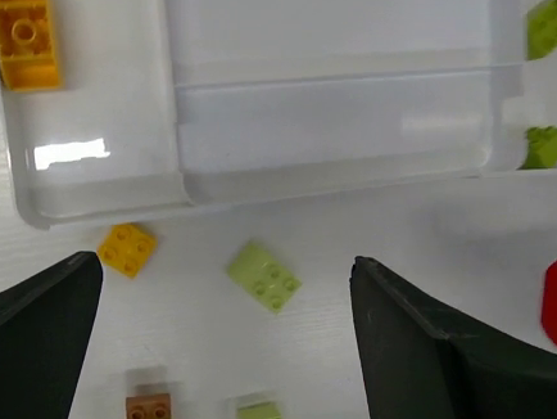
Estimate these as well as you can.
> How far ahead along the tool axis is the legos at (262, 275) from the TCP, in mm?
approx. 114 millimeters
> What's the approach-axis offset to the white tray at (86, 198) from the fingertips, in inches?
approx. 5.7 inches
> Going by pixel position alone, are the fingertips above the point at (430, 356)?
yes
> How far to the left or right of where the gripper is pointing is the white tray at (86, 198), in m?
left by 0.102 meters
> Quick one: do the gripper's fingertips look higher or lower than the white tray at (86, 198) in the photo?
lower
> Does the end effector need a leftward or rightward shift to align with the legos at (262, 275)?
right
